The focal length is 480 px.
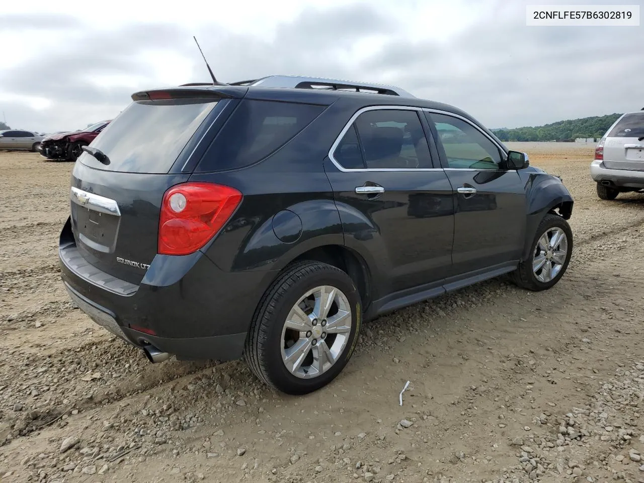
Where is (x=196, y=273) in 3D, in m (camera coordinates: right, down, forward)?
(-0.62, 0.16, 2.38)

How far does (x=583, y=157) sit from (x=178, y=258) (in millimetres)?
28899

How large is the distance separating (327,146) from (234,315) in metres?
1.16

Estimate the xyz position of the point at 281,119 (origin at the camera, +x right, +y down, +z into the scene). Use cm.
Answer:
(-23, -70, 280)

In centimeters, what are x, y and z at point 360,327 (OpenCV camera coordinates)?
(26, 56, 317)

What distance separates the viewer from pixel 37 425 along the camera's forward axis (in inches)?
103

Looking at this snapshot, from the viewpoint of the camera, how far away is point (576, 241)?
21.5ft

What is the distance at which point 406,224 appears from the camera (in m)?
3.29

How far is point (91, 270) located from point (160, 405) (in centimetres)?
88

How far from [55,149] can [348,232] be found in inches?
702

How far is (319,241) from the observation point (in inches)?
110

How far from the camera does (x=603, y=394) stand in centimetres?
298

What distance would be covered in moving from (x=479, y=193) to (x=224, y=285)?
2300 millimetres

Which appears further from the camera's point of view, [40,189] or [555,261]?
[40,189]

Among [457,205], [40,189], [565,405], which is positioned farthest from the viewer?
[40,189]

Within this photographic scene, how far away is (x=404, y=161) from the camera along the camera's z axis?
3.39m

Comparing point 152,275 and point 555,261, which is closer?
point 152,275

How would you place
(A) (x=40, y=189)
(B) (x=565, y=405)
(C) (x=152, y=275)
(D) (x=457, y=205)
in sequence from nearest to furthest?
(C) (x=152, y=275) < (B) (x=565, y=405) < (D) (x=457, y=205) < (A) (x=40, y=189)

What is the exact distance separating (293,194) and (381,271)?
0.90 m

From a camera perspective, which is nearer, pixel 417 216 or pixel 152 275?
pixel 152 275

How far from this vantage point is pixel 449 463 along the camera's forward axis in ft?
7.88

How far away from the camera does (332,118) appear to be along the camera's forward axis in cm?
302

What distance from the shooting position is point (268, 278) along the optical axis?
2609 millimetres
